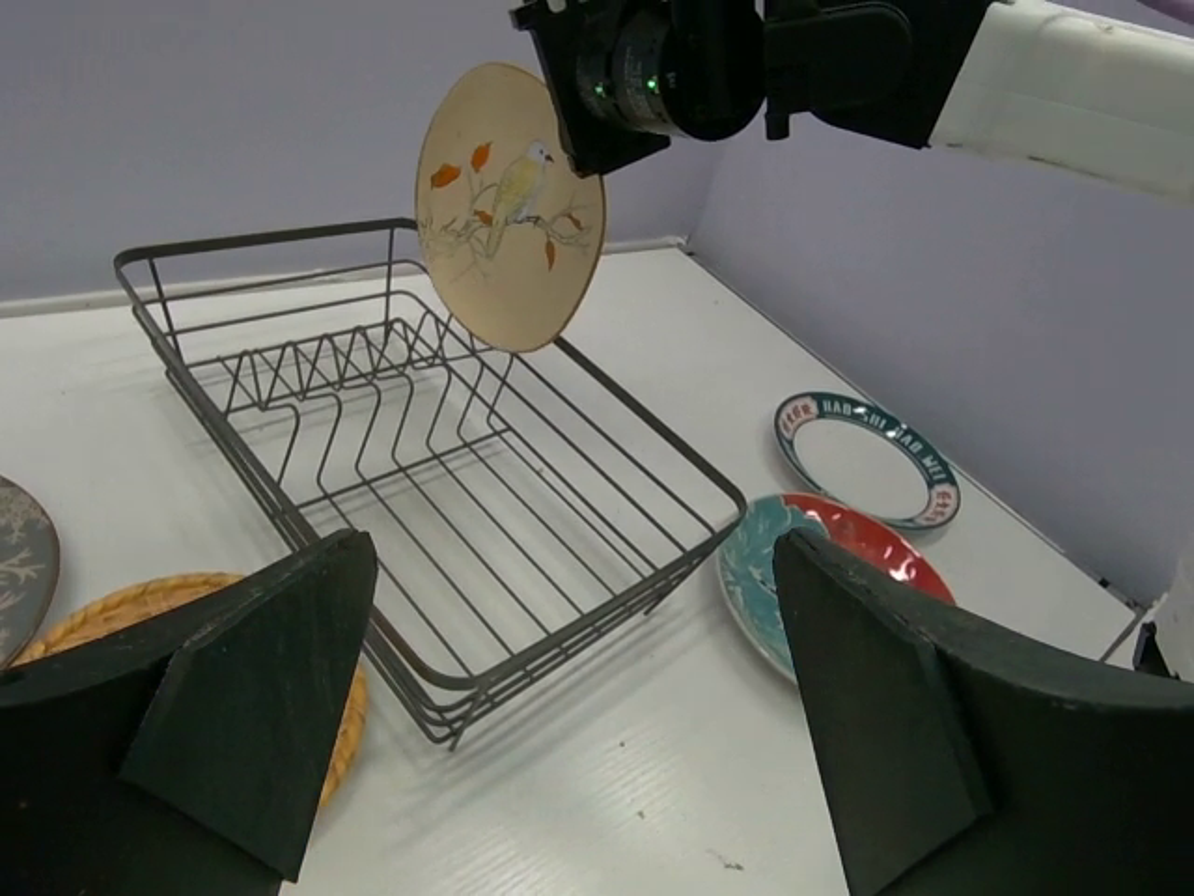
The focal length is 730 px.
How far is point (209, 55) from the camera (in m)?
0.568
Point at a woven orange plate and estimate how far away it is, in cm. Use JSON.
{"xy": [131, 605], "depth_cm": 41.3}
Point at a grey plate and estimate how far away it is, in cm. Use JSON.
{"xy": [30, 555], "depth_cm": 41.7}
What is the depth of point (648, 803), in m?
0.428
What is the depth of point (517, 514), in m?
0.566
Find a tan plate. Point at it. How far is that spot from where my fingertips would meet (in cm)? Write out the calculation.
Where the fingertips would meet: pixel (573, 538), depth ≈ 14.9 cm
Tan plate: pixel (512, 228), depth ≈ 53.6 cm
Forward = object depth − fingertip depth = 53.6 − 14.9 = 38.7 cm
Right of the fingertips ≈ -6.1 cm
Down from the fingertips ≈ -18.5 cm
Total distance = √(forward² + right² + down²) = √(38.7² + (-6.1)² + (-18.5)²) = 43.3 cm
